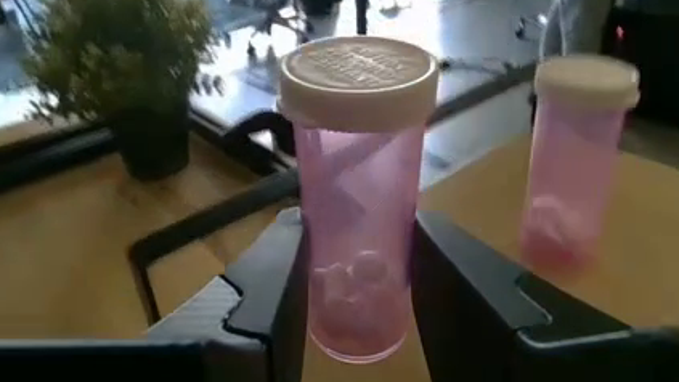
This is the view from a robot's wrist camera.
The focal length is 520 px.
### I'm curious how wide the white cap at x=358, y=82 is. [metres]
0.024 metres or so.

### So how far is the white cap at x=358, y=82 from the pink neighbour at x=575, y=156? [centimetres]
~10.1 centimetres

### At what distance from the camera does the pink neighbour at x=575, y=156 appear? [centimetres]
Approximately 15.1 centimetres.

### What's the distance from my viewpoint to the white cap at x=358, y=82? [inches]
Close to 3.1 inches.

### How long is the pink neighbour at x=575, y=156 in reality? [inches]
I make the pink neighbour at x=575, y=156 about 2.7 inches.

